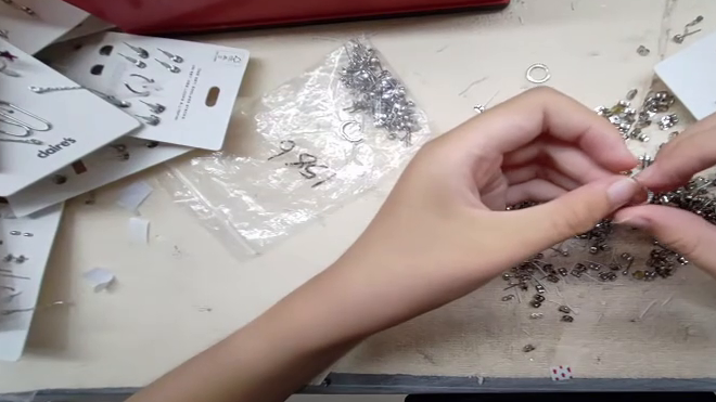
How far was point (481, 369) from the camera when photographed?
181 mm

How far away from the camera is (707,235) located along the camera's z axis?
0.077 meters

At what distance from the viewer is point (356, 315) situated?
11.6 cm

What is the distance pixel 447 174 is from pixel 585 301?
0.137m

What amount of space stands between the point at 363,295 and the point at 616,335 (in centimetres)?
15.2

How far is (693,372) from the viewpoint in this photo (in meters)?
0.128

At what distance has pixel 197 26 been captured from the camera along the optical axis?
23.4cm

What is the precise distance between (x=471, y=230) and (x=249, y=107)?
0.177 m

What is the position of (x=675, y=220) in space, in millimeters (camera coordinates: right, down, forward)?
(98, 7, 82)

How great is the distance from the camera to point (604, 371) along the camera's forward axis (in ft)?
0.491

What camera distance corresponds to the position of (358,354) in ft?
0.698

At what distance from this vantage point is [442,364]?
0.628 ft

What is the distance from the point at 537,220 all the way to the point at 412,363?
16.4 cm

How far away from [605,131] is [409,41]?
141 mm

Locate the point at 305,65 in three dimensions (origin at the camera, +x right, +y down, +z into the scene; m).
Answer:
(-0.023, -0.096, 0.218)

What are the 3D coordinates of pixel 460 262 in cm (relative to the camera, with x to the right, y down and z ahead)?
(3.0, 2.5, 9.8)

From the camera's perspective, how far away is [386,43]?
0.654ft
